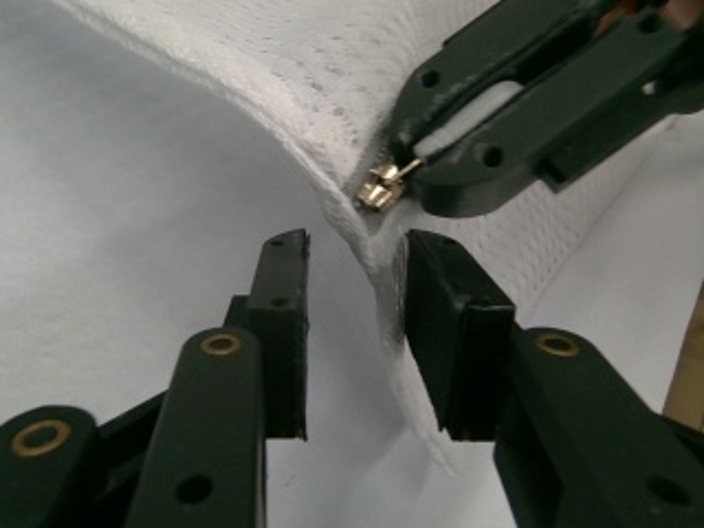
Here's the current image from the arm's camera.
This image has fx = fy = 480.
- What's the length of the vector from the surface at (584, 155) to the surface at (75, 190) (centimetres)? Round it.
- 11 cm
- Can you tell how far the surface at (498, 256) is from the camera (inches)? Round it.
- 7 in
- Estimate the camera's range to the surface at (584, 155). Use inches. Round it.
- 3 in
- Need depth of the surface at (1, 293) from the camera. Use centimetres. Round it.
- 10 cm
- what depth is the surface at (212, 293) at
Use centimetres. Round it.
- 13 cm
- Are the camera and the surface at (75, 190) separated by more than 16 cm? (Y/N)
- N
